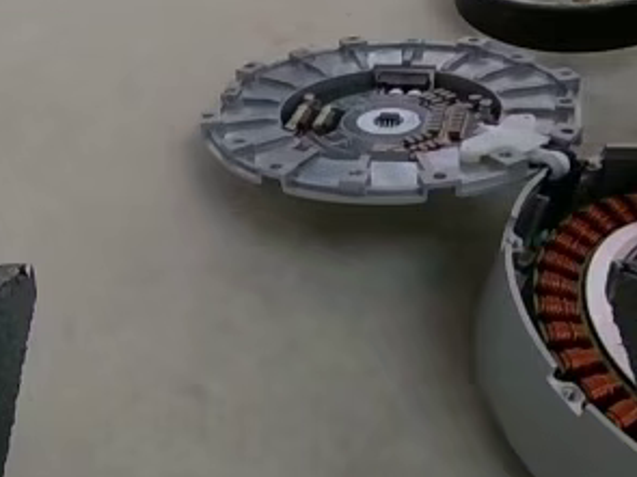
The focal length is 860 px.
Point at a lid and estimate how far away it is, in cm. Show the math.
Pixel: (368, 124)
Edge pixels: (204, 120), (579, 120)
Apparent span = 579 − 204 = 375 px
Real span ≈ 8.6 cm
Distance = focal length × real span / apparent span = 860 × 8.6 / 375 = 19.7 cm
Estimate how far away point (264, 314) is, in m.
0.18
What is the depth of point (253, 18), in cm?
26.6
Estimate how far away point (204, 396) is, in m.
0.16
